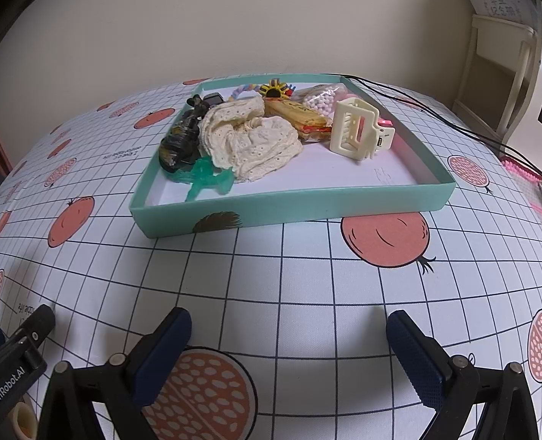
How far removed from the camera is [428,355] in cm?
5.9

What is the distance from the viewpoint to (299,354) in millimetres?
98

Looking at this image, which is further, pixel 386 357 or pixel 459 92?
pixel 459 92

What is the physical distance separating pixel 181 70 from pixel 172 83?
4.0 centimetres

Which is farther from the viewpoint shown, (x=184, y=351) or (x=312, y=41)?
(x=312, y=41)

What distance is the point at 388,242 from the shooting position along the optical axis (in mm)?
139

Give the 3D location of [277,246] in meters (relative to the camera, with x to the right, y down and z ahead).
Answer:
(0.004, 0.016, 0.142)

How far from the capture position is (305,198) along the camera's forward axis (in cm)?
13.7

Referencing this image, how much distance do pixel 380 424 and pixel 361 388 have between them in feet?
0.077

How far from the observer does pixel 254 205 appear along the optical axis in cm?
13.7

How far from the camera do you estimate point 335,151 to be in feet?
0.668

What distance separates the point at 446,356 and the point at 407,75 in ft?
2.045

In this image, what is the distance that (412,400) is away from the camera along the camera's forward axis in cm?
7.3

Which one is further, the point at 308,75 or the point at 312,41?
the point at 312,41

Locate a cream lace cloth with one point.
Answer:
[252, 141]

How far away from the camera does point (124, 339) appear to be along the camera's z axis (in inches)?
4.03

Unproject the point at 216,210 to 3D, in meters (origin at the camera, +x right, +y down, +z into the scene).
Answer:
(-0.032, -0.006, 0.135)

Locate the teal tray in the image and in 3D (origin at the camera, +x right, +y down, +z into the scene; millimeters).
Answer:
(294,208), at (14, -7, 142)

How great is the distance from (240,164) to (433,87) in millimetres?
592
